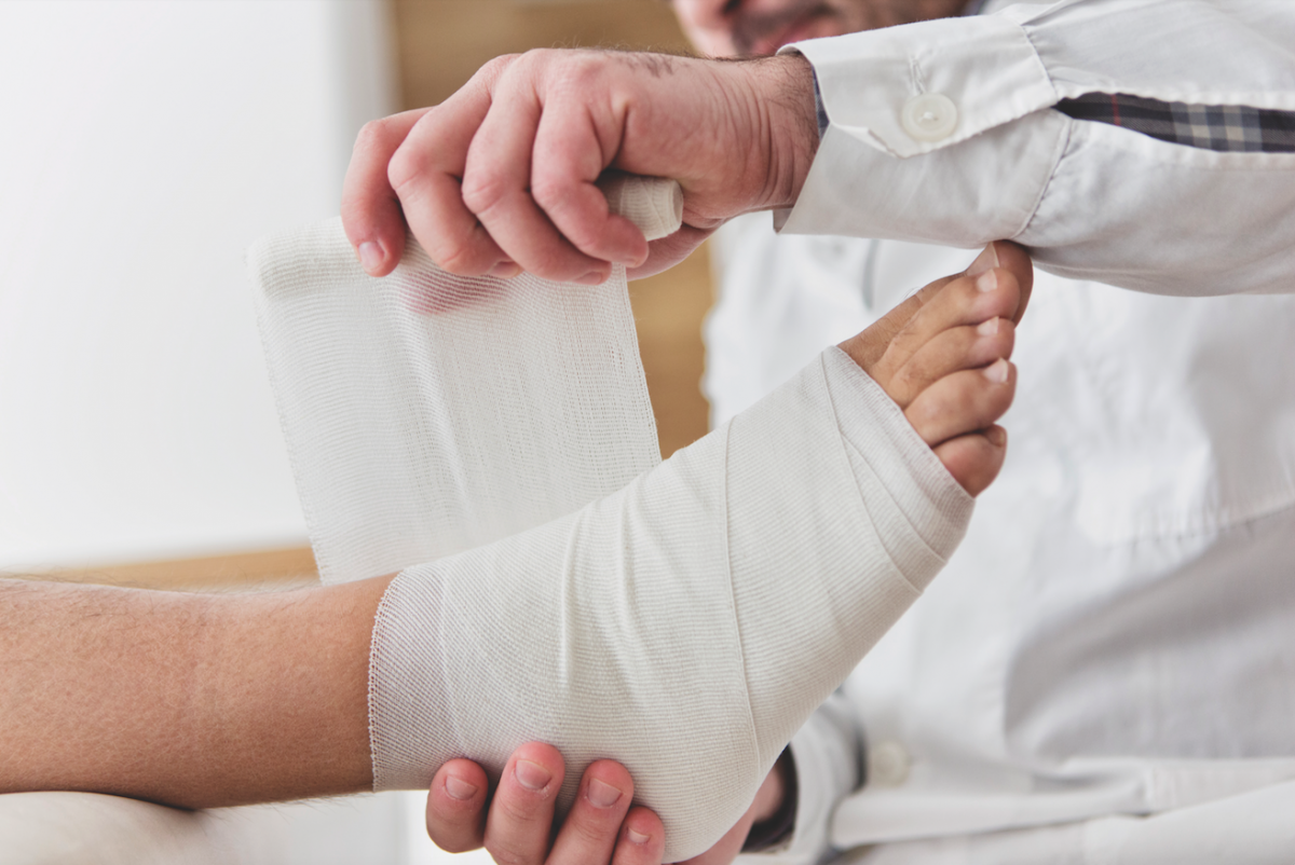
The gauze roll at (449, 392) has a width of 9.5 centimeters.
